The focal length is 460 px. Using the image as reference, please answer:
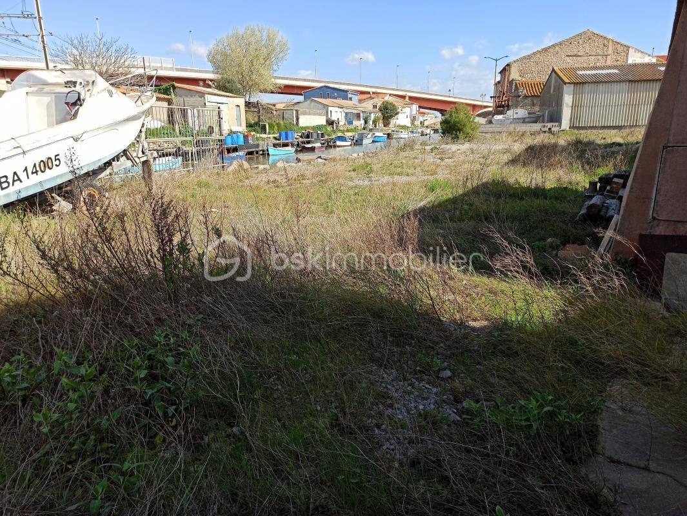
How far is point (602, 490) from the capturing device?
2.39m

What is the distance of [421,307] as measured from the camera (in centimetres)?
435

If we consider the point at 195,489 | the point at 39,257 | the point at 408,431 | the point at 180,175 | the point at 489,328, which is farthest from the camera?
the point at 180,175

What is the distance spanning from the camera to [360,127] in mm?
70062

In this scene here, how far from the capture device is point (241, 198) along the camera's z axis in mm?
11078

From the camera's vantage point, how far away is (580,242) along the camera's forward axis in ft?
22.8

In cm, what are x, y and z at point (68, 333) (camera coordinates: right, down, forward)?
(-201, 55, 340)

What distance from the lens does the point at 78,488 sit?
7.92ft

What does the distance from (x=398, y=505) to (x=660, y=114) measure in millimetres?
4722

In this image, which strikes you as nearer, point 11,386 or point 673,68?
point 11,386

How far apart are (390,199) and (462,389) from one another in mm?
7119

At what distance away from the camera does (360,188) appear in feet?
41.1

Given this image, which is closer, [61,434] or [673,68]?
[61,434]

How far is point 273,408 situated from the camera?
9.98ft

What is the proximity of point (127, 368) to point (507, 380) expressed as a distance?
267cm

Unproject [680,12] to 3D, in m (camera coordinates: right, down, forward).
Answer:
(3.79, -2.76, 5.22)

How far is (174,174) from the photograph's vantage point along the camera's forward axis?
14.4m

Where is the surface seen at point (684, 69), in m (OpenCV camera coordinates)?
(3.37, -1.87, 4.59)

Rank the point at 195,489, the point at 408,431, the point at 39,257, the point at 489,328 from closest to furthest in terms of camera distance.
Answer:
the point at 195,489 → the point at 408,431 → the point at 489,328 → the point at 39,257

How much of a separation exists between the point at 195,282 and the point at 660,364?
3785 millimetres

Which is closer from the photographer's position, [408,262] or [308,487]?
[308,487]

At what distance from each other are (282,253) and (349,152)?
3225 centimetres

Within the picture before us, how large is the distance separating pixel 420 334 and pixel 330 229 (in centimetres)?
281
